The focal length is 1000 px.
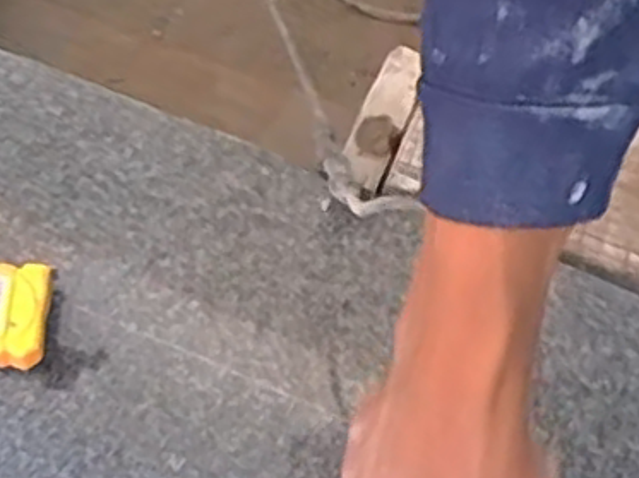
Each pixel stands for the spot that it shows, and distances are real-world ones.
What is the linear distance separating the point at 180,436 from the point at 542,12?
13.60 inches

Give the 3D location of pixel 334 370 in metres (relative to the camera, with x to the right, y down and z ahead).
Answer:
(0.009, 0.076, 0.578)

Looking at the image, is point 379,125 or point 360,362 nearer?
point 360,362

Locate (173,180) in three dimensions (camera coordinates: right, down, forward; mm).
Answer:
(-92, -37, 632)

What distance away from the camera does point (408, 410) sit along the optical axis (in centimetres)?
34.4

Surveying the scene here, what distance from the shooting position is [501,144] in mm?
299

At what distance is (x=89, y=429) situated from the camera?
543mm

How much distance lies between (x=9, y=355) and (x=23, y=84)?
20.7 cm

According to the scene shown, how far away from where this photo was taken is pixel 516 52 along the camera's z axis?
0.287 m

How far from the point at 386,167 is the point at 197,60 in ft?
0.775

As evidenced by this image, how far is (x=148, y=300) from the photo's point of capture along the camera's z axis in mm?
589

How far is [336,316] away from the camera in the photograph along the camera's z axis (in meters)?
0.598

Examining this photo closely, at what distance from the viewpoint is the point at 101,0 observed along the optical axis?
0.903m

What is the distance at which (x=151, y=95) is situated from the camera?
832 millimetres

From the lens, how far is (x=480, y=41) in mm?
292

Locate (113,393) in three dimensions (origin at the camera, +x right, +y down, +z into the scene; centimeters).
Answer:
(-11.6, 8.7, 55.5)

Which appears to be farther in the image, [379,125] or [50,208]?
[379,125]

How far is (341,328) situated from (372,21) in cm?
42.0

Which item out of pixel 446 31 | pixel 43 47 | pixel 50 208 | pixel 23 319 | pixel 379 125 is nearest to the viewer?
pixel 446 31

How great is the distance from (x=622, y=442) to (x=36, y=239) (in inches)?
14.32

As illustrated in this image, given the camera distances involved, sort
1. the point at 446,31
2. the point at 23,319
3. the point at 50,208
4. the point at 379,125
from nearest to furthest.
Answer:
the point at 446,31, the point at 23,319, the point at 50,208, the point at 379,125

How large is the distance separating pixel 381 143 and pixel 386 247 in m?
0.118
